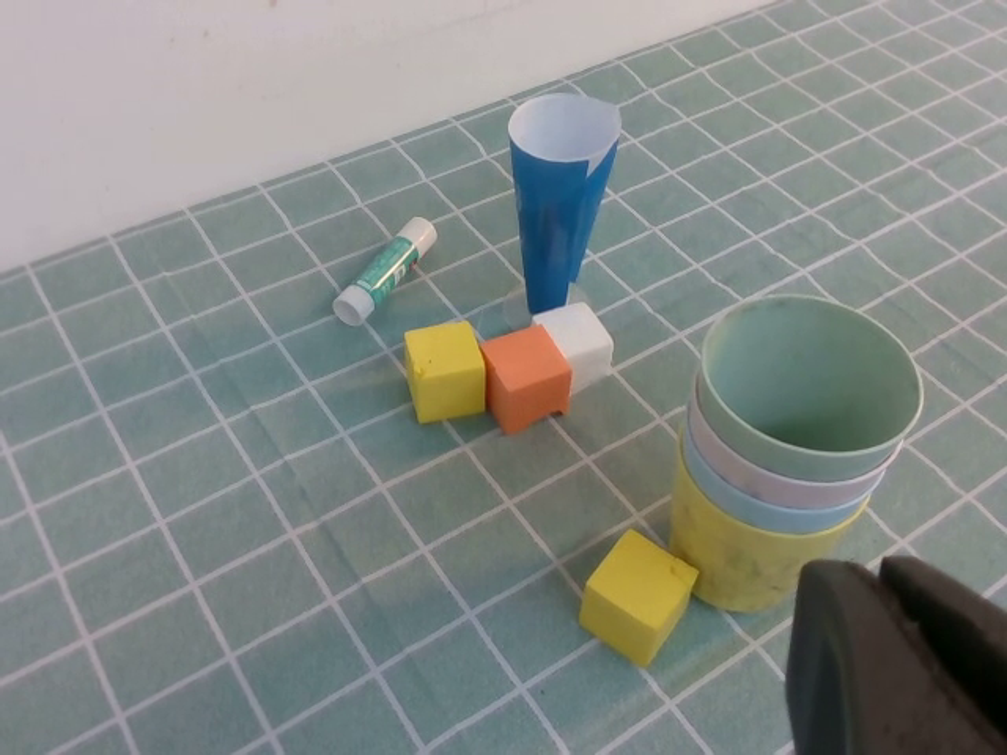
If the image were flipped left-to-right, on which side of the yellow cup at pixel (749, 567) would the orange cube at pixel (529, 376) be, left or right?
right
Which way, left or right in the camera view, would the light blue cup at pixel (760, 515) need to slide to close the horizontal gap with the white cube at pixel (582, 338)?
left
If the image were spun half a turn in its own plane, would the orange cube at pixel (529, 376) lie to the right or left of the yellow cup at pixel (749, 567)?
right
Camera's view: is leftward or rightward the way to push the white cube at pixel (582, 338) so it ends up touching the light blue cup at pixel (760, 515)?
rightward
